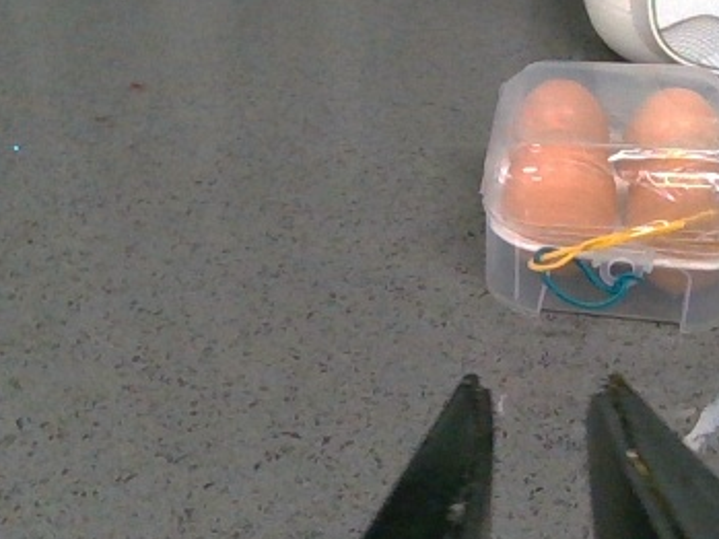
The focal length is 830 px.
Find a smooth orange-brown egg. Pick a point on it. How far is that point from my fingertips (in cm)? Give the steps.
Where the fingertips would meet: pixel (531, 405), depth ~ 10.2 cm
Smooth orange-brown egg: pixel (557, 190), depth ~ 28.7 cm
Forward = object depth - fingertip depth = 28.7 - 10.2 = 18.5 cm
Right of the fingertips ~ 2.5 cm
Down from the fingertips ~ -3.6 cm
Straight-line distance = sqrt(forward**2 + right**2 + down**2) = sqrt(18.5**2 + 2.5**2 + (-3.6)**2) = 19.0 cm
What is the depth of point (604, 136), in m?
0.322
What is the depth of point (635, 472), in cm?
8.2
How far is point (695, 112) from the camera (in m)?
0.321
